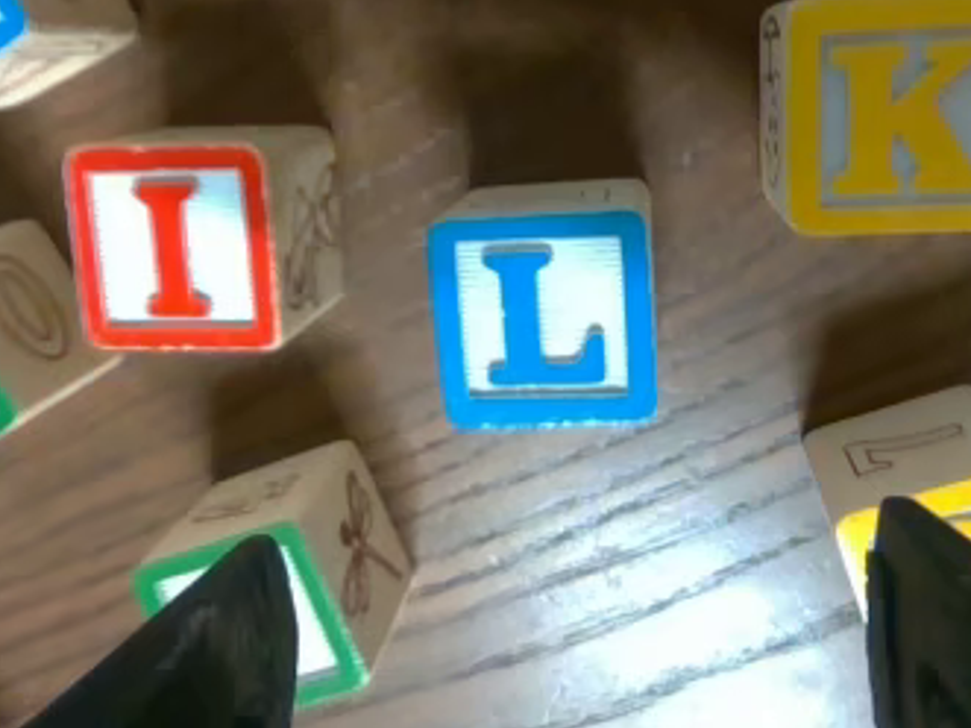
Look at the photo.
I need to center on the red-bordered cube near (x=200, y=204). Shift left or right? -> Should be left.
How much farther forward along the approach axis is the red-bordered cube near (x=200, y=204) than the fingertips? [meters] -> Approximately 0.051 m.
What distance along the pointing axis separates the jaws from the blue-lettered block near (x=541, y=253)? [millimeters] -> 45 mm ahead.
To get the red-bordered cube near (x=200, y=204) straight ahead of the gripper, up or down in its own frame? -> It's up.
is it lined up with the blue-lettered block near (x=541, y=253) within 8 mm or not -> No
